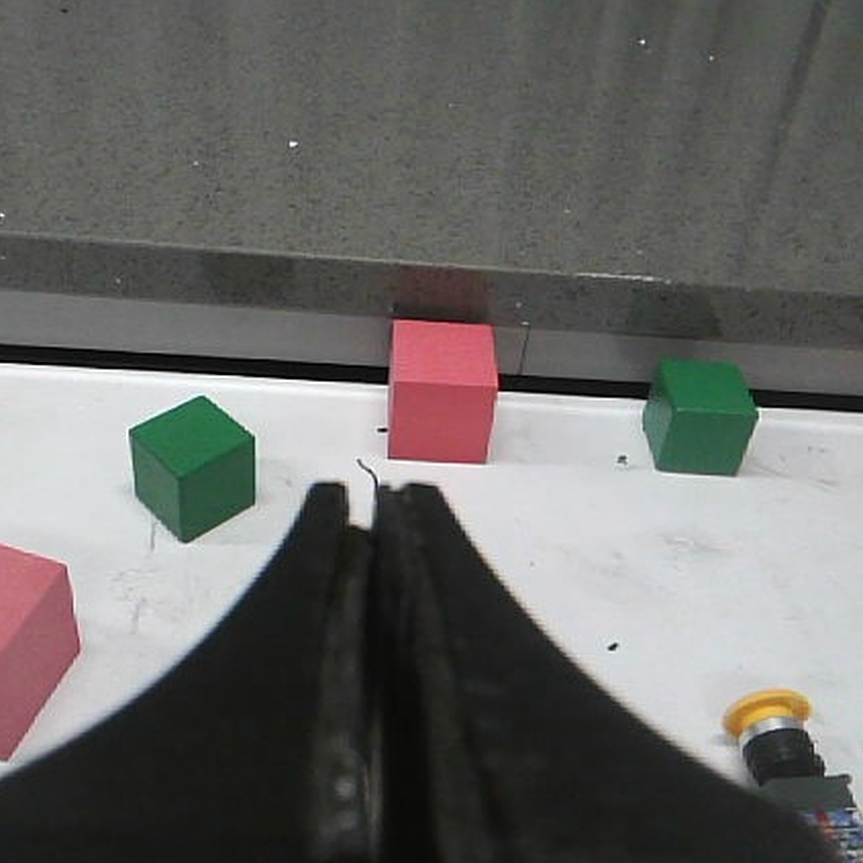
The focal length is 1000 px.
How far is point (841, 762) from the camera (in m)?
0.452
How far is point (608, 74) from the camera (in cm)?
87.7
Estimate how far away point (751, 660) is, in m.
0.493
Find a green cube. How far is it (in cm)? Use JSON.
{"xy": [190, 453], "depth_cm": 51.4}
